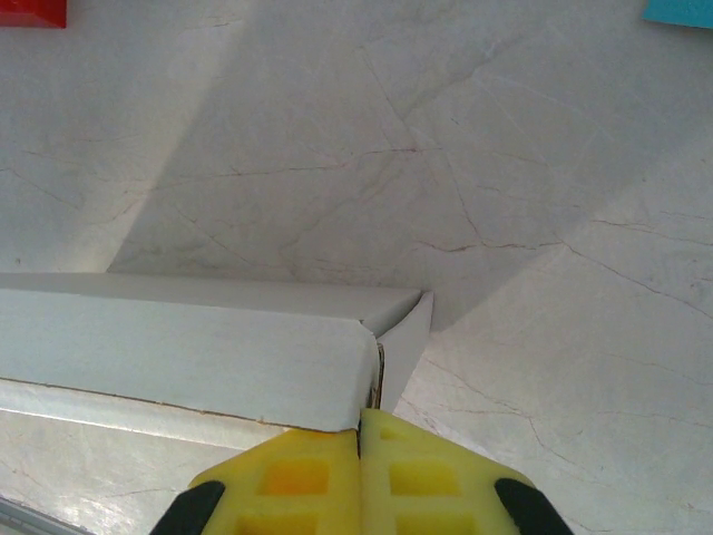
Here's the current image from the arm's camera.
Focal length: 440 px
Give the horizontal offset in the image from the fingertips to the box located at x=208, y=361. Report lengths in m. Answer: 0.037 m left
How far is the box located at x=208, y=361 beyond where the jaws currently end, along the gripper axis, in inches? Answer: around 0.7 in
